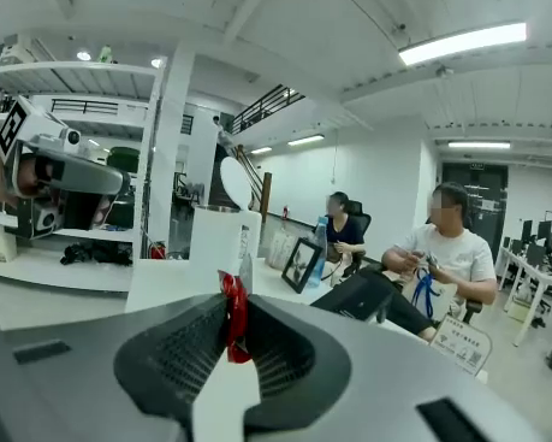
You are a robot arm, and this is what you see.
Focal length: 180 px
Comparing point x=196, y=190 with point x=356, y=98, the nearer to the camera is point x=356, y=98.
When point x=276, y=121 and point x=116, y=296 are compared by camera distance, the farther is point x=276, y=121.
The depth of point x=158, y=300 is 0.4 m.
